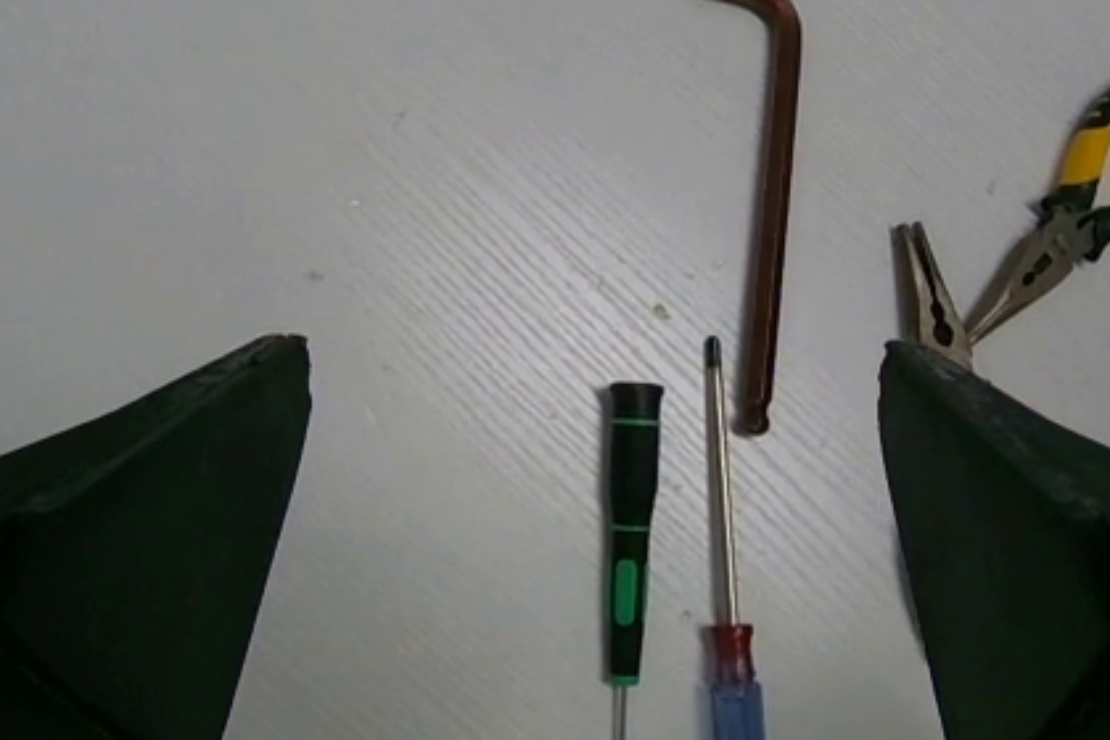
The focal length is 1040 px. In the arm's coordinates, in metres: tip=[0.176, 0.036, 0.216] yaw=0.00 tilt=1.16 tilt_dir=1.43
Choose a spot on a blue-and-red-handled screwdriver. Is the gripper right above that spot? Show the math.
Blue-and-red-handled screwdriver: pixel (733, 733)
Where the gripper would land: (417, 445)
Gap right in the image ≈ 0.105 m
Gap up in the image ≈ -0.091 m
Image right, in the arm's axes = (cos(yaw), sin(yaw)) = (cos(0.00), sin(0.00)) = (1.000, 0.000)
Image up, in the arm's axes = (-sin(yaw), cos(yaw)) = (0.000, 1.000)
Move = gap right · image right + gap up · image up = 0.105 · (1.000, 0.000) + (-0.091) · (0.000, 1.000) = (0.105, -0.091) m
Target = tip + move = (0.176, 0.036) + (0.105, -0.091) = (0.281, -0.055) m
Distance to move = √(0.105² + (-0.091)²) = 0.139 m
Lined up (within 0.02 m)? 0.139 ≥ 0.02, so no
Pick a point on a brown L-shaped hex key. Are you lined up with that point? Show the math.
Brown L-shaped hex key: pixel (778, 194)
Where the gripper would land: (417, 445)
Gap right in the image ≈ 0.126 m
Gap up in the image ≈ 0.094 m
Image right, in the arm's axes = (cos(yaw), sin(yaw)) = (cos(0.00), sin(0.00)) = (1.000, 0.000)
Image up, in the arm's axes = (-sin(yaw), cos(yaw)) = (0.000, 1.000)
Move = gap right · image right + gap up · image up = 0.126 · (1.000, 0.000) + 0.094 · (0.000, 1.000) = (0.126, 0.094) m
Target = tip + move = (0.176, 0.036) + (0.126, 0.094) = (0.302, 0.130) m
Distance to move = √(0.126² + 0.094²) = 0.157 m
Lined up (within 0.02 m)? 0.157 ≥ 0.02, so no
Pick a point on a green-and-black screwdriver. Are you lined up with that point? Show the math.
Green-and-black screwdriver: pixel (627, 537)
Where the gripper would land: (417, 445)
Gap right in the image ≈ 0.068 m
Gap up in the image ≈ -0.029 m
Image right, in the arm's axes = (cos(yaw), sin(yaw)) = (cos(0.00), sin(0.00)) = (1.000, 0.000)
Image up, in the arm's axes = (-sin(yaw), cos(yaw)) = (0.000, 1.000)
Move = gap right · image right + gap up · image up = 0.068 · (1.000, 0.000) + (-0.029) · (0.000, 1.000) = (0.068, -0.029) m
Target = tip + move = (0.176, 0.036) + (0.068, -0.029) = (0.244, 0.007) m
Distance to move = √(0.068² + (-0.029)²) = 0.074 m
Lined up (within 0.02 m)? 0.074 ≥ 0.02, so no
